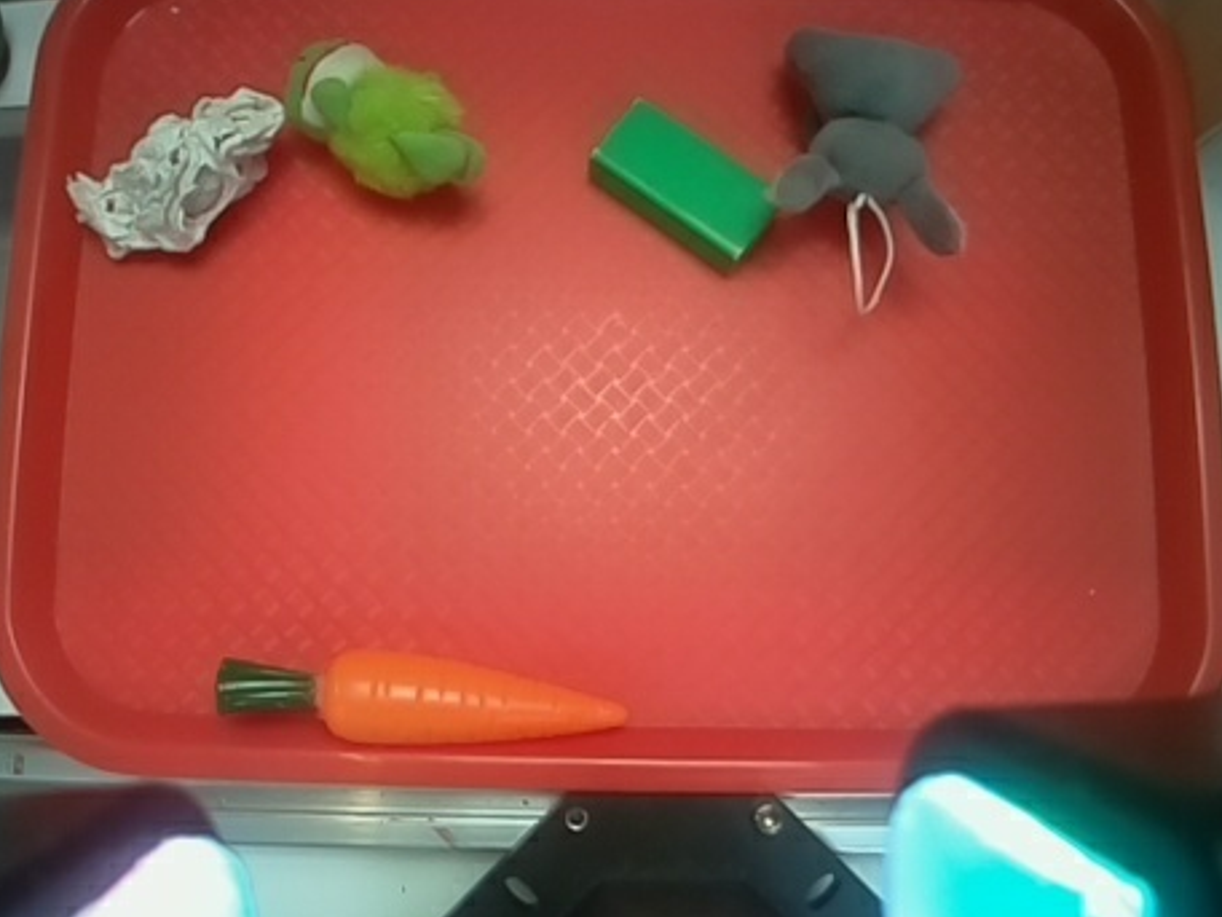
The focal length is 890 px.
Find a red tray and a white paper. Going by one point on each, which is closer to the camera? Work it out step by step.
Red tray: pixel (572, 521), depth: about 29.5 cm
White paper: pixel (178, 170), depth: about 26.4 cm
Comparison: 26.4 < 29.5
Answer: white paper
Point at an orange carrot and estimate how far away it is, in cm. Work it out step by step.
Location: (422, 695)
Opposite edges: (215, 684), (624, 721)
Apparent size = sqrt((624 - 215)^2 + (721 - 684)^2) = 411 px
Physical size: about 12.8 cm
Distance from the camera = focal length * physical size / apparent size = 890 * 12.8 / 411 = 27.7 cm
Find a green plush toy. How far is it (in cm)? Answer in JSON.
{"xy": [392, 119], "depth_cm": 26.8}
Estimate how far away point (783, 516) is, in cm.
29.7
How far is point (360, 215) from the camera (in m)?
0.302
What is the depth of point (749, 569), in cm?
29.5
